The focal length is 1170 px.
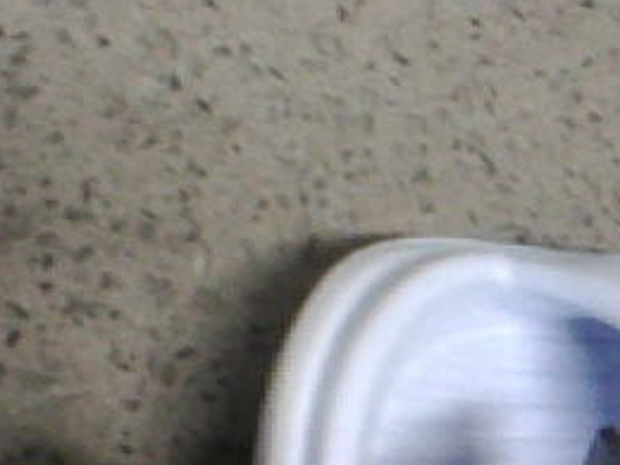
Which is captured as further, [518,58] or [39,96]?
[518,58]

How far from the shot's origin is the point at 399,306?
12.8 centimetres

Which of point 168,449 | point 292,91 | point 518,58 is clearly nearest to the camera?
point 168,449

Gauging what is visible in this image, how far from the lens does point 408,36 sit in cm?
17.0

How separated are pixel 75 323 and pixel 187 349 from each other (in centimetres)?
1.4

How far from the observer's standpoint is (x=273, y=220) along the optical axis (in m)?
0.153

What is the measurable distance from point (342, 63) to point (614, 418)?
0.200 ft

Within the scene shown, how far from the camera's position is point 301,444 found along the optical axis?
0.393 ft

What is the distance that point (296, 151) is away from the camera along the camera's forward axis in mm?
157

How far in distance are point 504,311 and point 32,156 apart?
0.192 ft

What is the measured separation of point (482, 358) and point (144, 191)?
0.046 m

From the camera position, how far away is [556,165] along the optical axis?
178 millimetres

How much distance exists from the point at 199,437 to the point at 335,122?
47 mm

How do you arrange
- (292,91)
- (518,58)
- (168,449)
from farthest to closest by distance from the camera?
1. (518,58)
2. (292,91)
3. (168,449)

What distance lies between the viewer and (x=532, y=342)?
0.141 m

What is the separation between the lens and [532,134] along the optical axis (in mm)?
177

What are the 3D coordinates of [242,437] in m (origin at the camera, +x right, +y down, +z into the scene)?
(-0.008, 0.025, 0.143)

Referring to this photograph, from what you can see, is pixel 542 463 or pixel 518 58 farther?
pixel 518 58

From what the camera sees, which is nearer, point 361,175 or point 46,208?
point 46,208

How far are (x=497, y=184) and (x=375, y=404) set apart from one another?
0.057 metres

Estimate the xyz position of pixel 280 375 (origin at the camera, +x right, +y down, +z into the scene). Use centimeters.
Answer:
(-0.3, 1.5, 12.4)

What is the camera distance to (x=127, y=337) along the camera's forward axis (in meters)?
0.140

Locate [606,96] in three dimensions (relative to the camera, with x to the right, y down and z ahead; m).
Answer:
(0.048, -0.022, 0.187)
